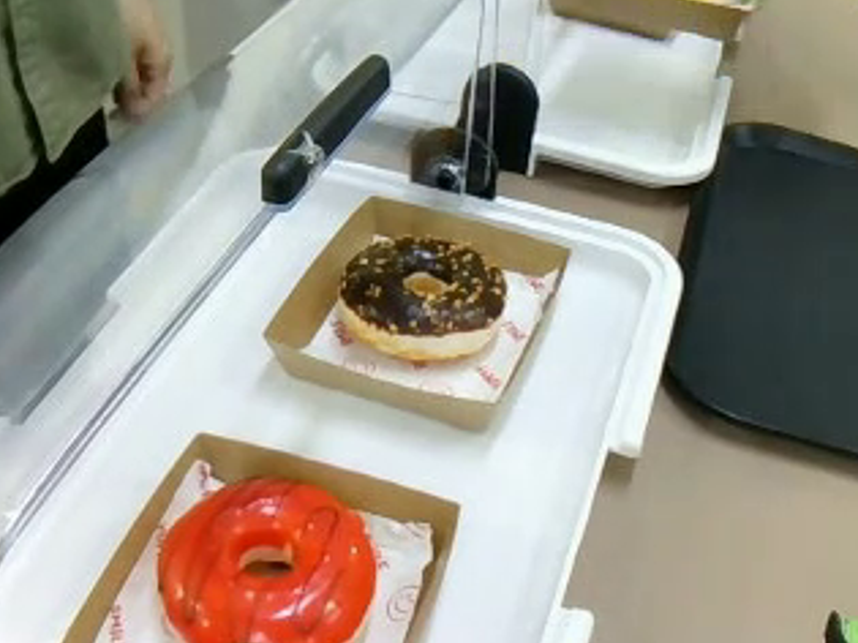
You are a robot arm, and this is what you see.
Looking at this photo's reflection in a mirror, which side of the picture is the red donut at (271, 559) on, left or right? right
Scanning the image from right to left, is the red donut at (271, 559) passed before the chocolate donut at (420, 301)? no
